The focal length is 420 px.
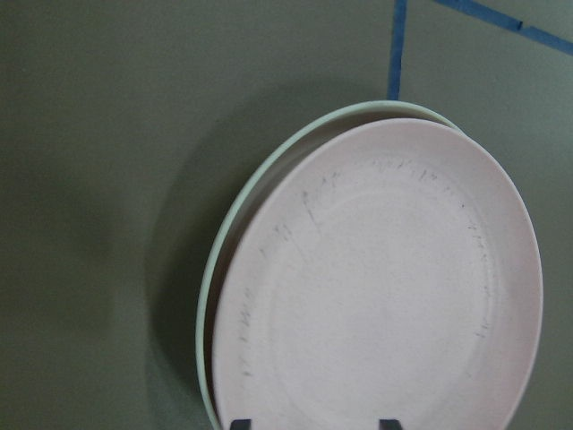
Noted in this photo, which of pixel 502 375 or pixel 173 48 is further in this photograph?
pixel 502 375

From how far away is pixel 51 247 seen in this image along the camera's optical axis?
17.3 cm

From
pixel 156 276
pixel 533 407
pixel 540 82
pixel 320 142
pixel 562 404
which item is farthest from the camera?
pixel 562 404

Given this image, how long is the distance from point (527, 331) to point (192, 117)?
265 mm

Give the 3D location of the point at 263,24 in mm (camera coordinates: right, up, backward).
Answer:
(-12, 97, -210)

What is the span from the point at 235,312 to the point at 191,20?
0.138 m

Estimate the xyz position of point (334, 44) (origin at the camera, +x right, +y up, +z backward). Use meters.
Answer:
(0.026, 0.096, -0.231)

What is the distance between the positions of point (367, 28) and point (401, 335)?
18.5 cm

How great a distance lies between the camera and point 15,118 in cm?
16.2

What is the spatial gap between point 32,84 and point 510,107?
0.310 m

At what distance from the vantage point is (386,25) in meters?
0.247

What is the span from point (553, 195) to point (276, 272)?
0.279 m

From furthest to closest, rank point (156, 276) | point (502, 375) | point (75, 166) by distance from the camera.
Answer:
point (502, 375)
point (156, 276)
point (75, 166)

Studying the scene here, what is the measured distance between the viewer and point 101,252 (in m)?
0.183

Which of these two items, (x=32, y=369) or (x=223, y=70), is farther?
(x=223, y=70)

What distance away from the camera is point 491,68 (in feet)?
0.978

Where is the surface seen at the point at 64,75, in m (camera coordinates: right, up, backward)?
(-0.091, 0.058, -0.169)

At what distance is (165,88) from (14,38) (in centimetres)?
5.9

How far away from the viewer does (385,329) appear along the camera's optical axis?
0.827 ft

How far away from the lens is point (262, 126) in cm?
21.4

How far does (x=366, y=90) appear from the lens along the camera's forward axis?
0.801 feet

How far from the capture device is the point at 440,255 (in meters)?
0.268

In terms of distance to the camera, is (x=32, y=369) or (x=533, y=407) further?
(x=533, y=407)
